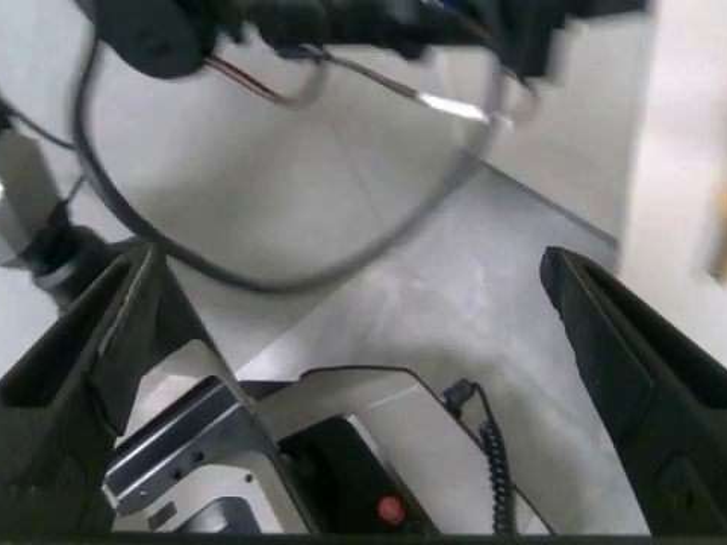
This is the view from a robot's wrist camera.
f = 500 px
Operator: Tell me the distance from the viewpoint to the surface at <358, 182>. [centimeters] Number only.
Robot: 91.1
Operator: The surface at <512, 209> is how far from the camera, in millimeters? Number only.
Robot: 1011
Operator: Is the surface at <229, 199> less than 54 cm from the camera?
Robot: Nope
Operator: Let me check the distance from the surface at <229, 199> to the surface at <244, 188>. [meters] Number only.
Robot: 0.030
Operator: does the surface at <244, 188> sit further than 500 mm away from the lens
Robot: Yep
